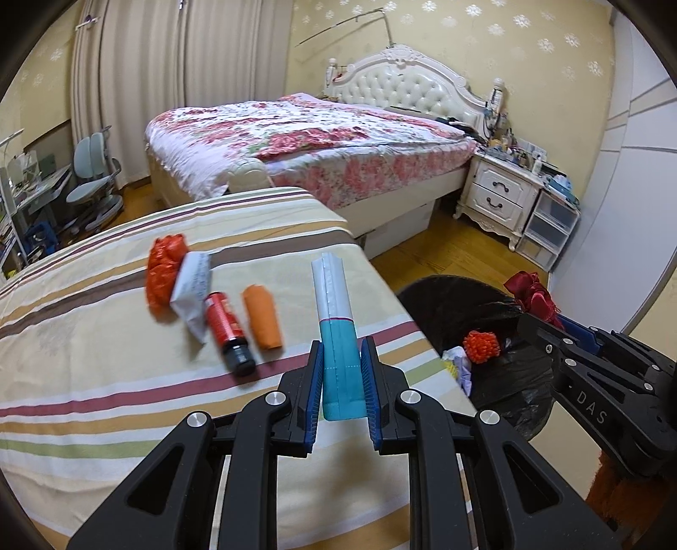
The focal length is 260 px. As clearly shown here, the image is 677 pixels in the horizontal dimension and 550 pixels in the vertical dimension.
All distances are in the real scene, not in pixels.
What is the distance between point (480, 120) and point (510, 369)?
6.648 ft

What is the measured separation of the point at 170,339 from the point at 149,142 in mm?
1560

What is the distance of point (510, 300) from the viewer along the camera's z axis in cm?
34.9

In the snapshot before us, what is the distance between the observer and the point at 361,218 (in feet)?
3.148

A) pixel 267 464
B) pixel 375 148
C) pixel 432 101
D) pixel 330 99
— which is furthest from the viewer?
pixel 330 99

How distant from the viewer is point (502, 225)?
4.985ft

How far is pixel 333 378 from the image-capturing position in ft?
0.362

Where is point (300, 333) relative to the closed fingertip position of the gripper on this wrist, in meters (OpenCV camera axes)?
(-0.032, 0.003, 0.067)

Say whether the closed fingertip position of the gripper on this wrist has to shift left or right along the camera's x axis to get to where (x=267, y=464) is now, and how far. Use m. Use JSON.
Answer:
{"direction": "left", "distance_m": 0.018}

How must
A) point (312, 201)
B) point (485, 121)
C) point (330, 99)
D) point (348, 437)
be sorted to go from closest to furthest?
point (348, 437)
point (312, 201)
point (485, 121)
point (330, 99)

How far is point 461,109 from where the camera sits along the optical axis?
1570mm

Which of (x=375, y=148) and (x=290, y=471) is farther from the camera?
(x=375, y=148)

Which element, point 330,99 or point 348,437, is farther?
point 330,99

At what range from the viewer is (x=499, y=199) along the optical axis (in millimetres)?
1445

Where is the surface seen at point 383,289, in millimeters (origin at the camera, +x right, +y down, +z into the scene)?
(40, 4, 245)

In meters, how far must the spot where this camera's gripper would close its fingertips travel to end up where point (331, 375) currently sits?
0.021

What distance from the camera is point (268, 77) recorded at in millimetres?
2185

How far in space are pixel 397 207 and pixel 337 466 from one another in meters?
1.116

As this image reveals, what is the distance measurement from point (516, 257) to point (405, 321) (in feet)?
5.691

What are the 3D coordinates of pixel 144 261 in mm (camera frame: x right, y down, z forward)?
(-234, -27, 241)

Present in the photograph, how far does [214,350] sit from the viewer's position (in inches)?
6.91

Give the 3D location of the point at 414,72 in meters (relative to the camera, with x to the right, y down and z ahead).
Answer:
(0.624, -1.840, 1.629)

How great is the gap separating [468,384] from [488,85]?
2209mm

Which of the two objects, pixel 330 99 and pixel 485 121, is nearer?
pixel 485 121

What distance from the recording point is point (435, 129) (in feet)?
4.165

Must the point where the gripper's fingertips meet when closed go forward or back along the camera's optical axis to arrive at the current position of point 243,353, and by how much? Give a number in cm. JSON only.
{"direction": "forward", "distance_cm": 2.9}

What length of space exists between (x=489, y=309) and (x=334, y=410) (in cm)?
36.4
